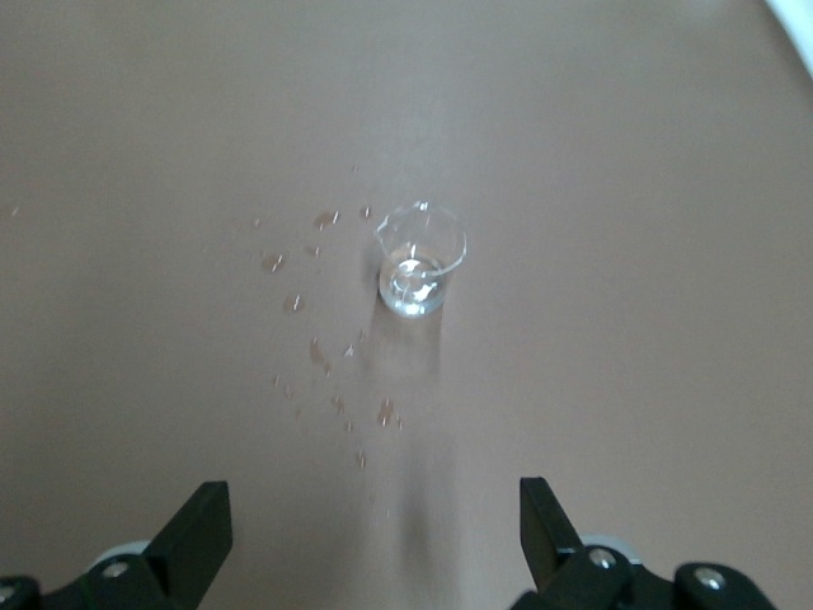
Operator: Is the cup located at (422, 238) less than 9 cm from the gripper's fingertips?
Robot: Nope.
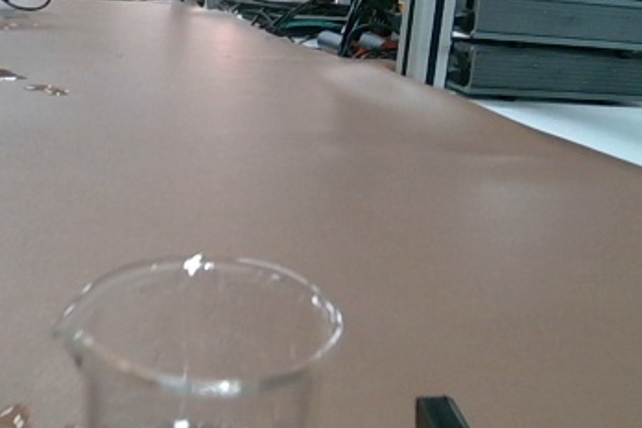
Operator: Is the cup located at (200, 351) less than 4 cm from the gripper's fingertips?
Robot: Nope.
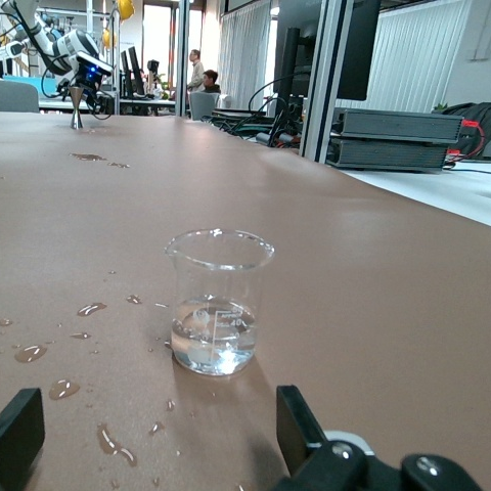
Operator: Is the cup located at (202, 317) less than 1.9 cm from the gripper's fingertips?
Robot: Nope.
